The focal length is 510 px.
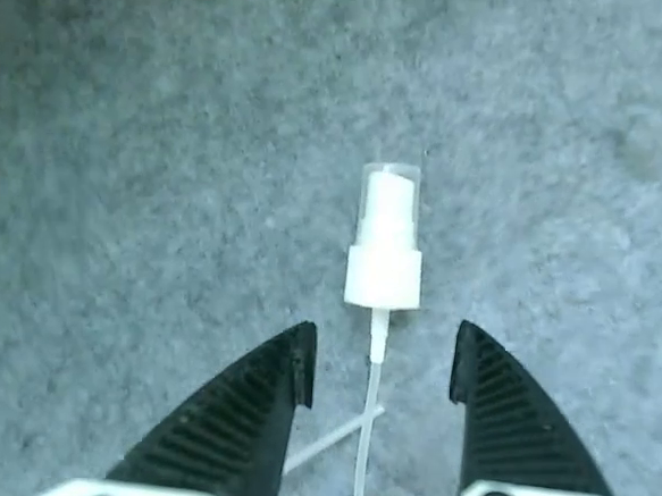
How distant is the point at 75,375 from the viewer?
0.609ft

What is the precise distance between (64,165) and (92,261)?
1.35 inches

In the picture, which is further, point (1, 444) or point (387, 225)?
point (1, 444)

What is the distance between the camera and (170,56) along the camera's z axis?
169 mm

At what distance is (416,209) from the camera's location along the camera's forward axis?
0.510 feet

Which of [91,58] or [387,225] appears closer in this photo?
[387,225]

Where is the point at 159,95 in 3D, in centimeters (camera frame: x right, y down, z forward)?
(-5.6, -5.0, 17.1)

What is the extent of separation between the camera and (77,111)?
0.581 ft

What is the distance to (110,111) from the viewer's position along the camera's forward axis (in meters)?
0.175

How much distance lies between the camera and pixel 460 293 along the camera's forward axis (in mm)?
158

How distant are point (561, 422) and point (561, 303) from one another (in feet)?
0.224

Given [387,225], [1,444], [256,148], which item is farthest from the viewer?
[1,444]

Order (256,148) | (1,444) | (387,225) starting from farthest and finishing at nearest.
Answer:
1. (1,444)
2. (256,148)
3. (387,225)

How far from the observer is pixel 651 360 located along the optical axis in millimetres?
149

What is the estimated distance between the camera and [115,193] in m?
0.177

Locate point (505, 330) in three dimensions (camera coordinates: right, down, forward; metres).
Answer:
(0.054, 0.026, 0.156)

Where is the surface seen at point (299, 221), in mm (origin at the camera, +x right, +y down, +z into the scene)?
(-10, -8, 166)

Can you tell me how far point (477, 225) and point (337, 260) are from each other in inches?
1.78

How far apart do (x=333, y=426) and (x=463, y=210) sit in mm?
82

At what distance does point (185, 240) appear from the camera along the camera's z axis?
17.4 cm

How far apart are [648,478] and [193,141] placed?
177mm

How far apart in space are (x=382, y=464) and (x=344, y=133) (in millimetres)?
107
